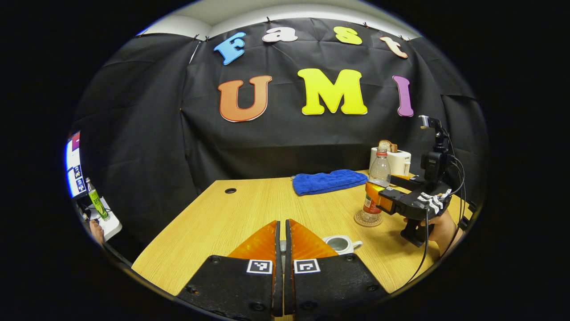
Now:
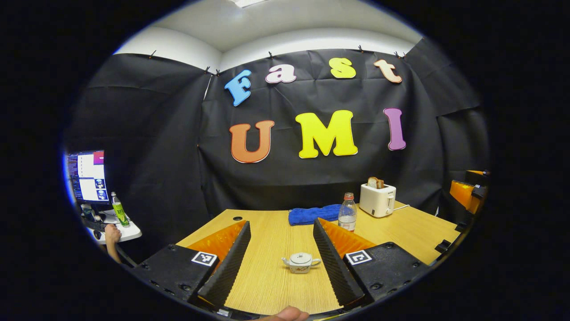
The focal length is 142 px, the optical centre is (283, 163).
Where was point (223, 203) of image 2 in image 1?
[212, 174]
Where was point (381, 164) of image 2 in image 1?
[391, 129]
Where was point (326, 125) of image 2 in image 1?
[332, 82]
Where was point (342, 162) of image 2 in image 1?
[350, 121]
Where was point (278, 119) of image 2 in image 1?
[276, 74]
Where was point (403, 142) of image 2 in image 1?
[411, 110]
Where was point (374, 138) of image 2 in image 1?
[383, 101]
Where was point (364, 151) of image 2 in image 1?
[373, 112]
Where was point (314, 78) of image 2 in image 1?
[318, 40]
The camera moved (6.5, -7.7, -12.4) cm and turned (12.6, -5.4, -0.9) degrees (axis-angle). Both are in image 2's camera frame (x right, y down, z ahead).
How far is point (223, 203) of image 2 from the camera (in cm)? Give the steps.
Same point in image 1: (212, 174)
Lens distortion: too large to triangulate
Depth ≈ 86.9 cm
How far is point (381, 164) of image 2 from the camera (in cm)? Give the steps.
Same point in image 1: (391, 129)
Lens distortion: too large to triangulate
Depth ≈ 68.5 cm
